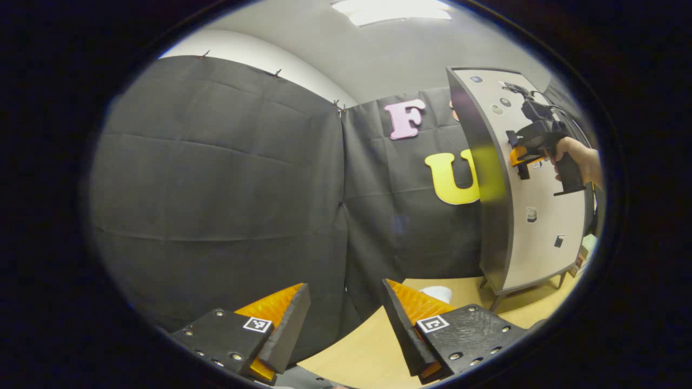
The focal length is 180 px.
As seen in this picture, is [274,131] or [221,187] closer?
[221,187]

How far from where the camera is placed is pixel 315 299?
0.742m

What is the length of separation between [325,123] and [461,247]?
4.236ft

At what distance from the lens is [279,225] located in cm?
72.8

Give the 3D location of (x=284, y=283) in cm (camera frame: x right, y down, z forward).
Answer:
(-27.0, 43.4, 65.1)

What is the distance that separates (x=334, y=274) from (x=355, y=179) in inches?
26.63

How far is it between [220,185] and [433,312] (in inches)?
28.61

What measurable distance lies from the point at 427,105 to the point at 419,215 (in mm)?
896

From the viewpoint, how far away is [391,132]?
107.2 cm

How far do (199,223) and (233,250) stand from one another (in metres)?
0.174

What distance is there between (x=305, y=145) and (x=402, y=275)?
103.9 centimetres

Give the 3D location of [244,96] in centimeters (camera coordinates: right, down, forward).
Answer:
(-54.0, -61.3, 65.4)

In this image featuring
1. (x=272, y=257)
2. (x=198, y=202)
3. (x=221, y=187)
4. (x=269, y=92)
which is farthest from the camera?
(x=269, y=92)

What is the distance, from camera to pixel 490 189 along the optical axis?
0.429 metres

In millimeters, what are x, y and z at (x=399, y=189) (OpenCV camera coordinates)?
(311, -54, 947)

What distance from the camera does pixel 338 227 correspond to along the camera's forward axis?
104.1 centimetres

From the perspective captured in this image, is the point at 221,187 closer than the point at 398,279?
Yes

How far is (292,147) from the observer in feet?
2.921

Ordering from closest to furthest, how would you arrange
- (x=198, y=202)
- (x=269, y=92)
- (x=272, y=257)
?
(x=198, y=202) < (x=272, y=257) < (x=269, y=92)

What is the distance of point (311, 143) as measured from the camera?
3.371 feet

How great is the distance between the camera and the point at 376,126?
1.145 m

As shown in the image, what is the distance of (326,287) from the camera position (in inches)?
32.31

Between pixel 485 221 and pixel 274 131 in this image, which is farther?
pixel 274 131
